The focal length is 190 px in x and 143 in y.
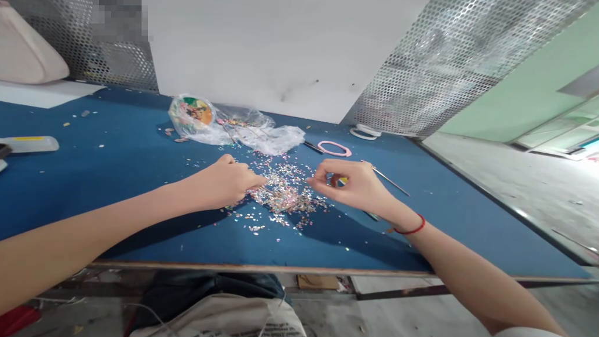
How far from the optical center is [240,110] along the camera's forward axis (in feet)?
1.788

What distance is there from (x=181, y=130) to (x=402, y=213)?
424 mm

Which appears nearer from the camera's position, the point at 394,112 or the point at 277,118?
the point at 277,118

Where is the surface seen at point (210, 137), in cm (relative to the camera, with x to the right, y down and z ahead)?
(-19.8, -9.2, 38.5)

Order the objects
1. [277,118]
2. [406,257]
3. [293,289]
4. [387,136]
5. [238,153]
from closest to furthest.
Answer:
[406,257] < [238,153] < [277,118] < [387,136] < [293,289]

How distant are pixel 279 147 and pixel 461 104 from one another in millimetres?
724

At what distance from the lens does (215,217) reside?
0.767 feet

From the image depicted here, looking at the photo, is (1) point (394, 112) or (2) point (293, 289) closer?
(1) point (394, 112)

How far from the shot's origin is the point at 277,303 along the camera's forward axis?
35.4 centimetres

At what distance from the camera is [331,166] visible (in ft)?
0.889

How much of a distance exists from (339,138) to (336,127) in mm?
104

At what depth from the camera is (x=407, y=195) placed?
459 millimetres

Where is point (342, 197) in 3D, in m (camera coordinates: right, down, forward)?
(0.053, 0.050, 0.261)

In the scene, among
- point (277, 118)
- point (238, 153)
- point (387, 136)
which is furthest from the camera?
point (387, 136)

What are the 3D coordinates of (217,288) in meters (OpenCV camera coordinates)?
(-0.174, 0.341, 0.358)

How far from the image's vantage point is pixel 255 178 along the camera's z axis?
0.253 m

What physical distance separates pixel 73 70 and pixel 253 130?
0.578 m

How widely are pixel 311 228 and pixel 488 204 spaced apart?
18.55 inches

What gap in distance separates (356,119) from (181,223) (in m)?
0.728

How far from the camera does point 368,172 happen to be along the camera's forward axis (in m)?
0.267

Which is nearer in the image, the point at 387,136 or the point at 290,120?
the point at 290,120

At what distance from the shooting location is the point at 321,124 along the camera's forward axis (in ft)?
2.218

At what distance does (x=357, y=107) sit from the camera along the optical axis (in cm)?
70.7
